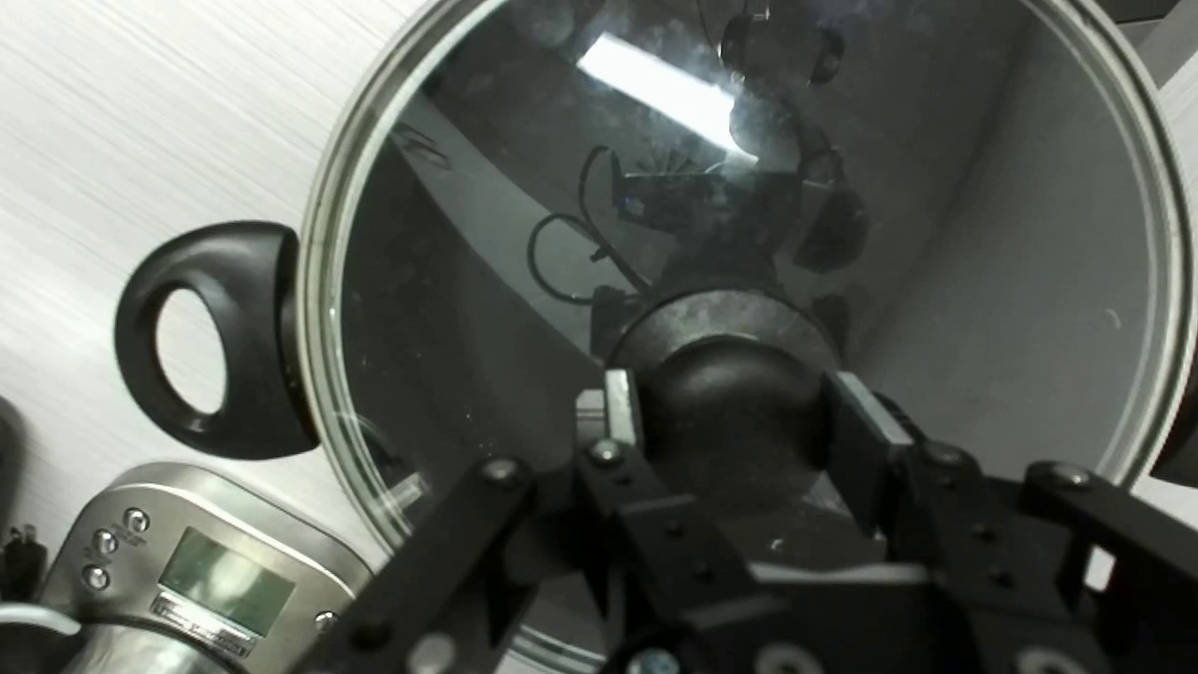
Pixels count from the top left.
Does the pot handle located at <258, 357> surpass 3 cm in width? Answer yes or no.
yes
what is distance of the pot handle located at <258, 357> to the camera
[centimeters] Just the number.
21.0
